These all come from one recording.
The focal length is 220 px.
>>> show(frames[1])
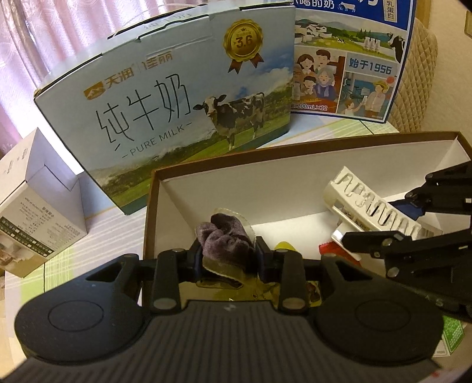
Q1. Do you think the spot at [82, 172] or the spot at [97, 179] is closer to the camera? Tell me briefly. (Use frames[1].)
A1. the spot at [97, 179]

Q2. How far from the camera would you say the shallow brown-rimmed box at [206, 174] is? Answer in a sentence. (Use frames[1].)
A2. I'd say 0.170 metres.

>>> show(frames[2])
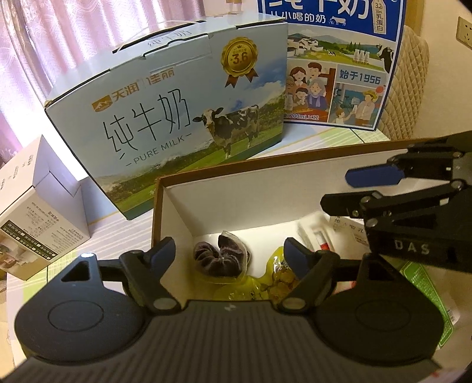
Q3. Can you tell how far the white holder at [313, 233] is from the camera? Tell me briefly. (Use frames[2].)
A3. Roughly 0.255 metres from the viewpoint.

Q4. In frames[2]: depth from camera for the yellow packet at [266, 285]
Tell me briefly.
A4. Approximately 0.208 metres.

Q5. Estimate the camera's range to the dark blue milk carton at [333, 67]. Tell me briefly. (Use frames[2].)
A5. Somewhere near 0.279 metres.

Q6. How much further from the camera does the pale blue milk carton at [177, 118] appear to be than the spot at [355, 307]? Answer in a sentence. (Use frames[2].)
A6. Depth difference is 0.173 metres.

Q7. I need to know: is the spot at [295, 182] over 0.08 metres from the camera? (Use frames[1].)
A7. Yep.

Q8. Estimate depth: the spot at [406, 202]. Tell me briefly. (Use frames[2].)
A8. About 0.090 metres from the camera.

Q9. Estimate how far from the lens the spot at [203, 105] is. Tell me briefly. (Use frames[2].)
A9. About 0.231 metres from the camera.

